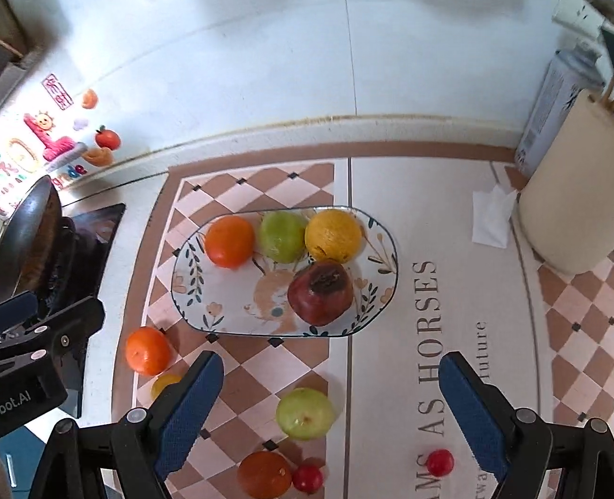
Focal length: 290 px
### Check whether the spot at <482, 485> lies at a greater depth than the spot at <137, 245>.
No

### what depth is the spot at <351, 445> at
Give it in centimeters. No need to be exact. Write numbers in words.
Twenty-five centimetres

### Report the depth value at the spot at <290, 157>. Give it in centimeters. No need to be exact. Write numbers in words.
Forty-five centimetres

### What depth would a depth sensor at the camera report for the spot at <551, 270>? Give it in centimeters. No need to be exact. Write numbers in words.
Twenty-nine centimetres

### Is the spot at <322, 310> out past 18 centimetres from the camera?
Yes

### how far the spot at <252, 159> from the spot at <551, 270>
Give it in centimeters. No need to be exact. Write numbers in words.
Forty-eight centimetres

